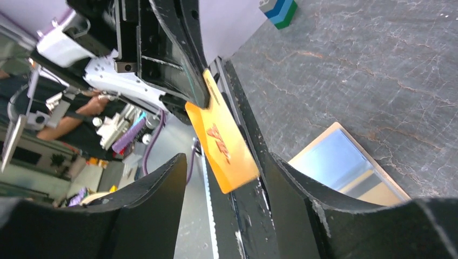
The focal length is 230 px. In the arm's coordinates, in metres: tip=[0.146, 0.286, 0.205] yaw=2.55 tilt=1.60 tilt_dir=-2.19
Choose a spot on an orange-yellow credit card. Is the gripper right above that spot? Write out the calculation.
Orange-yellow credit card: at (226, 150)
Where the gripper would land: (249, 170)
Error right in the picture: about -0.009 m
Error up in the picture: about 0.015 m
Picture right, in the arm's axes = (cos(yaw), sin(yaw)) = (cos(2.55), sin(2.55)) = (-0.830, 0.558)
Picture up, in the arm's axes = (-sin(yaw), cos(yaw)) = (-0.558, -0.830)
Move = error right * picture right + error up * picture up = -0.009 * (-0.830, 0.558) + 0.015 * (-0.558, -0.830) = (-0.001, -0.017) m
New position = tip + move = (0.146, 0.286) + (-0.001, -0.017) = (0.145, 0.269) m
Length of the move = sqrt((-0.001)^2 + (-0.017)^2) = 0.017 m
Lined up (within 0.02 m)? 0.017 < 0.02, so yes
